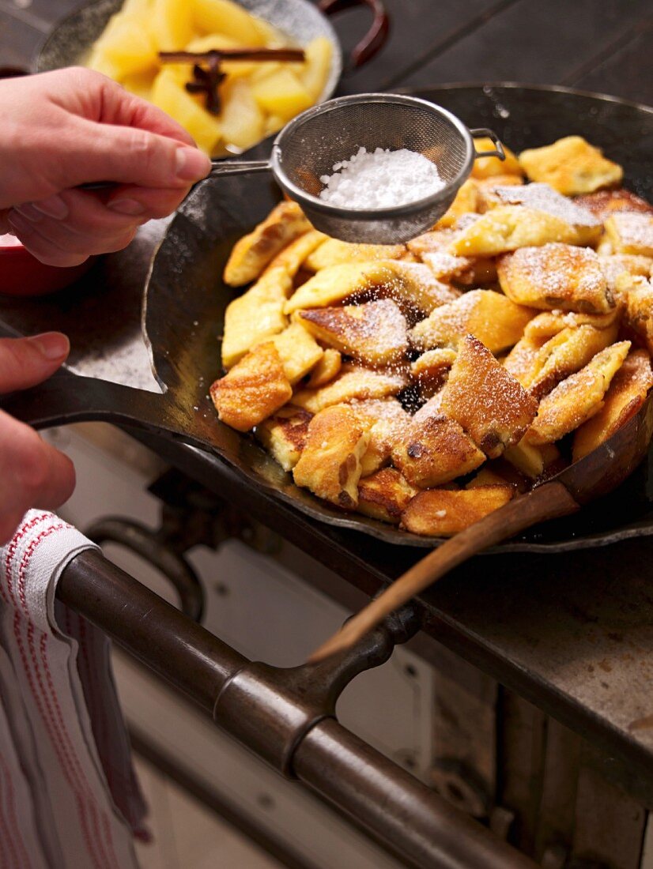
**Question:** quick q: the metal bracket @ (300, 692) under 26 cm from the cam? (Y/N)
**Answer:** N

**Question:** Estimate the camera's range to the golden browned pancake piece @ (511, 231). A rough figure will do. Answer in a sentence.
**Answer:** The camera is 64 cm from the golden browned pancake piece @ (511, 231).

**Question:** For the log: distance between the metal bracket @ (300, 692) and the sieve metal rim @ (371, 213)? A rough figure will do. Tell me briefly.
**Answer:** Around 19 cm, point to point.

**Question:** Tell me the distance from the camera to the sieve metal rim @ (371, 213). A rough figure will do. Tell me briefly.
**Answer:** Around 58 cm.

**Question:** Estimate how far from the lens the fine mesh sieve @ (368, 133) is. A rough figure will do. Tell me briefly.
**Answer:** About 65 cm.

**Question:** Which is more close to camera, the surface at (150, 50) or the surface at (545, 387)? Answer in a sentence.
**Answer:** The closer one is the surface at (545, 387).

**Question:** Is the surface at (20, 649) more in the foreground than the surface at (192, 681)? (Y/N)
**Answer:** N

